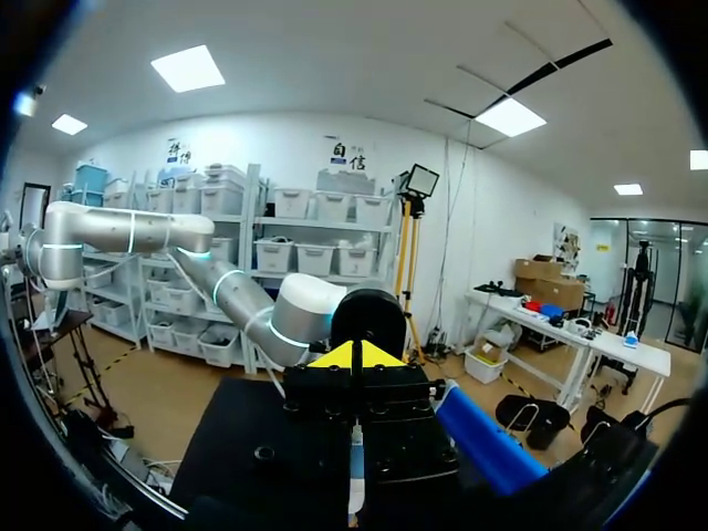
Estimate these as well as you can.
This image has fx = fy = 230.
Q: For this photo, is point 323,306 or point 378,154 closer to the camera?
A: Point 323,306.
Q: Is point 254,367 farther from the camera than point 404,157, or is it the other way around?
A: Point 404,157.
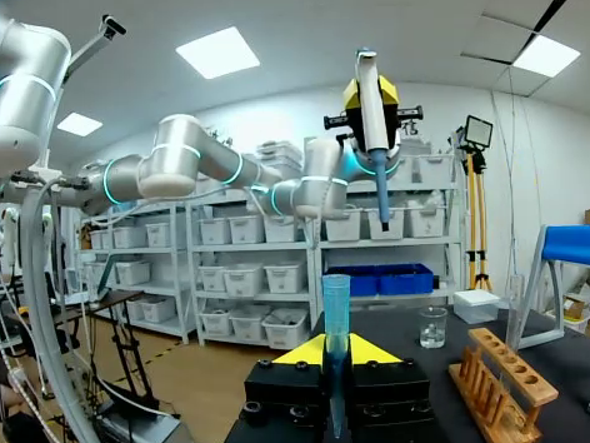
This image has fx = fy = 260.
Q: For this photo, is point 231,275 or point 325,99 closer to the camera?
A: Point 231,275.
